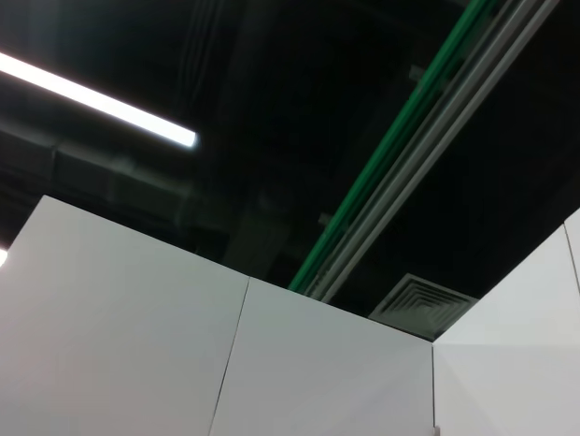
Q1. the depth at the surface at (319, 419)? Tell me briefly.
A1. The scene depth at the surface at (319, 419) is 95 cm.

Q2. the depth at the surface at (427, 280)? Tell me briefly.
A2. The scene depth at the surface at (427, 280) is 316 cm.

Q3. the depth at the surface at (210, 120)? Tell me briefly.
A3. The scene depth at the surface at (210, 120) is 262 cm.

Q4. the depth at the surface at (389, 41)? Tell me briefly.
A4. The scene depth at the surface at (389, 41) is 222 cm.

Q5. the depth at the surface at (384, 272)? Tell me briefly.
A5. The scene depth at the surface at (384, 272) is 317 cm.

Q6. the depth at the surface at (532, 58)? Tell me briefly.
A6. The scene depth at the surface at (532, 58) is 215 cm.

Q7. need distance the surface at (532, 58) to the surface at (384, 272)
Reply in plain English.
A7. Straight-line distance, the surface at (532, 58) to the surface at (384, 272): 142 cm.

